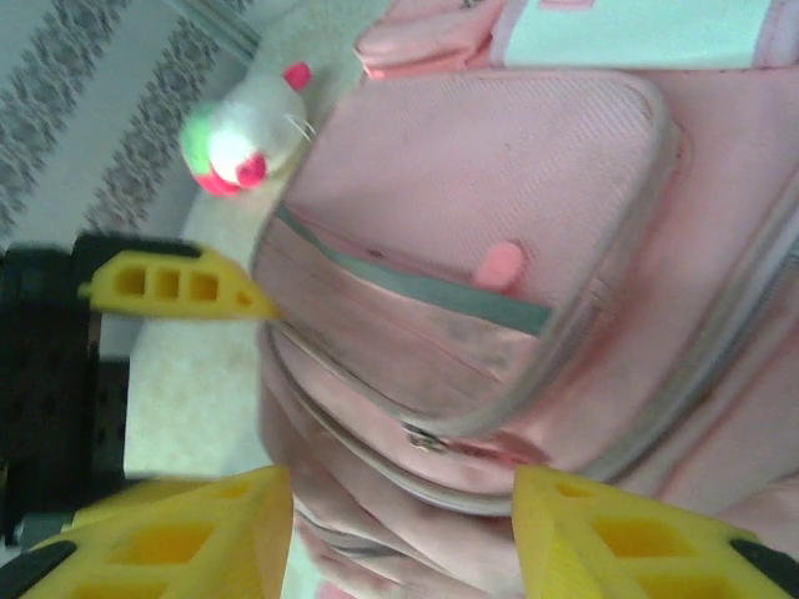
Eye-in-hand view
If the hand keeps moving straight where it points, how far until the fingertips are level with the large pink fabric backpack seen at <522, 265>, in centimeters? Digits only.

8.7

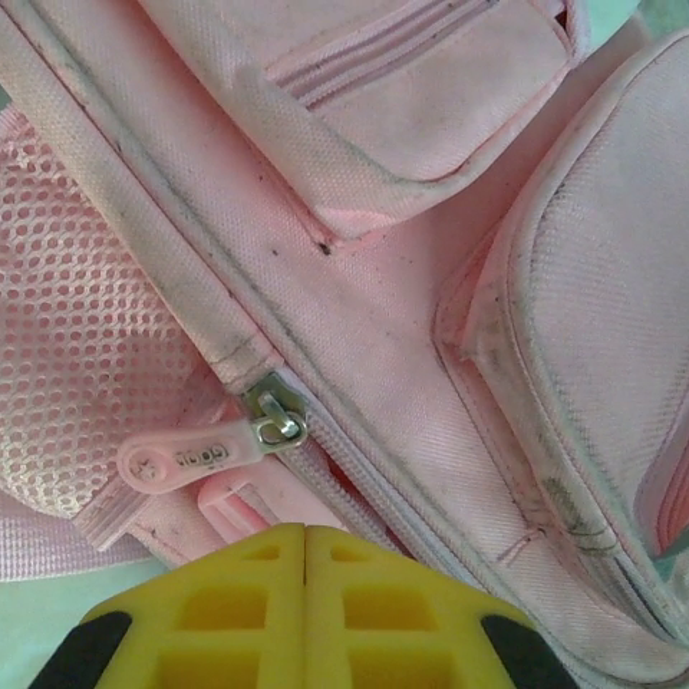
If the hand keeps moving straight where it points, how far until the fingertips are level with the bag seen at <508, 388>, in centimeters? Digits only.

4.0

